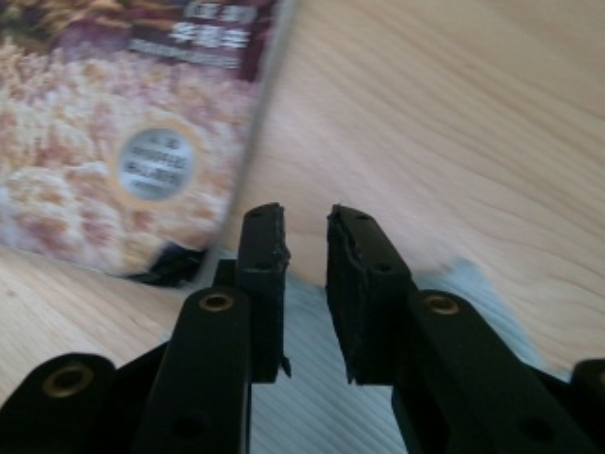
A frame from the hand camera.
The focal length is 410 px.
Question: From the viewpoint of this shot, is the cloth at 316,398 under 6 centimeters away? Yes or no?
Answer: no

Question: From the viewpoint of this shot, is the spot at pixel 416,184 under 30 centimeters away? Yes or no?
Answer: yes

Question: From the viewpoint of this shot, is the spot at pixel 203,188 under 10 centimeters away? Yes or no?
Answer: no

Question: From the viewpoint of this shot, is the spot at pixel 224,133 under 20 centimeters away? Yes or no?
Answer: yes

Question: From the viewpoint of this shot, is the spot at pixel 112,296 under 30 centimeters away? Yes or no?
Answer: yes

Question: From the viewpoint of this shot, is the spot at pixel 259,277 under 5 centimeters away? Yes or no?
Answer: no

